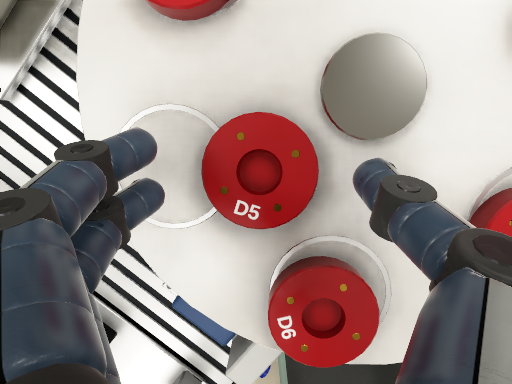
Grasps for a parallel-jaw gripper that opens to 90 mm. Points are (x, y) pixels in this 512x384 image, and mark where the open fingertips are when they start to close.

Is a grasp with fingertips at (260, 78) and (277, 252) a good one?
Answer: Yes

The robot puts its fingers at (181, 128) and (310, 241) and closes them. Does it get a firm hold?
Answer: Yes

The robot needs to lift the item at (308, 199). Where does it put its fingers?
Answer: [[192, 132], [327, 207]]

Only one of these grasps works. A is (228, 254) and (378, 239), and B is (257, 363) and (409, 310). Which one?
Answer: B

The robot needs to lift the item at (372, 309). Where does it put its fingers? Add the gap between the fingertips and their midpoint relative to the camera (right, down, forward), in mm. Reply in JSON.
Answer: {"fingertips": [[250, 324], [392, 287]], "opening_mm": 78, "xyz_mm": [34, 61, 160]}

